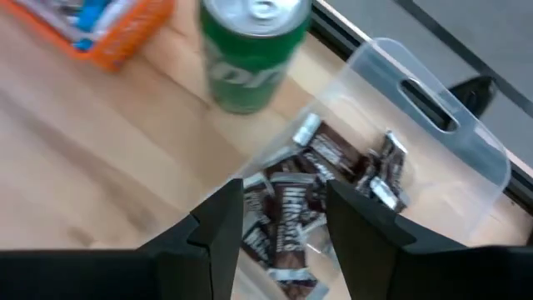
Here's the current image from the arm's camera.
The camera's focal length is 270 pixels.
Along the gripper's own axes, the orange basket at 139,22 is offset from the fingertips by 11.1 cm left, 7.5 cm up and 13.9 cm forward.
